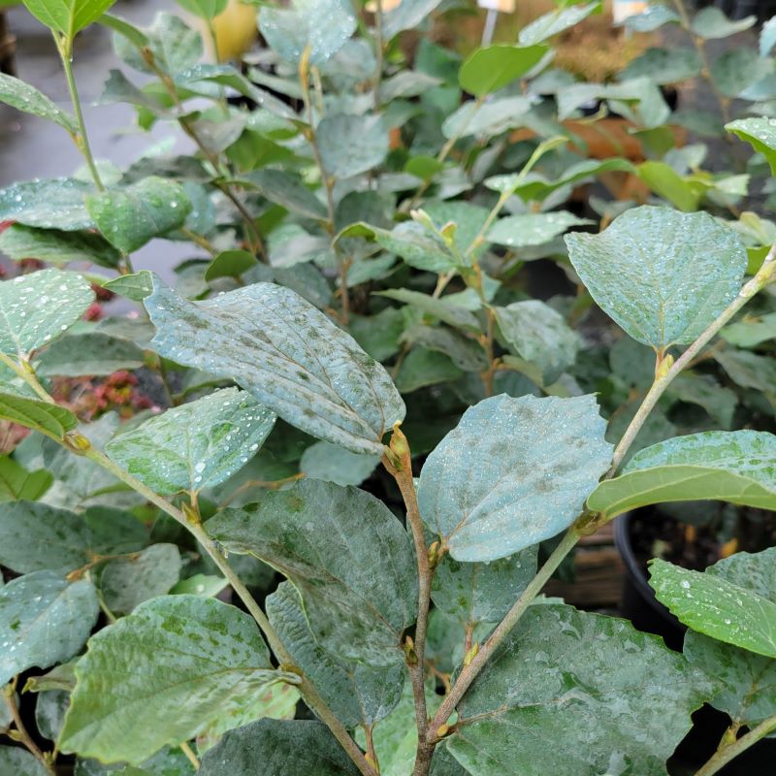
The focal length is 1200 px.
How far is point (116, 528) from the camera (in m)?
0.489
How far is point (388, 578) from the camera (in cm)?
36.4
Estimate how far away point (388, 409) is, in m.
0.358
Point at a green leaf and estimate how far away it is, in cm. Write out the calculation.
Position in the image: (281, 361)
Endpoints: (151, 295), (400, 419)
Size in pixels = √((400 - 151)² + (419 - 295)²) = 278 px
Real size ≈ 8.0 cm
Distance from the camera = focal length · real size / size in pixels = 1200 · 8.0 / 278 = 34.5 cm
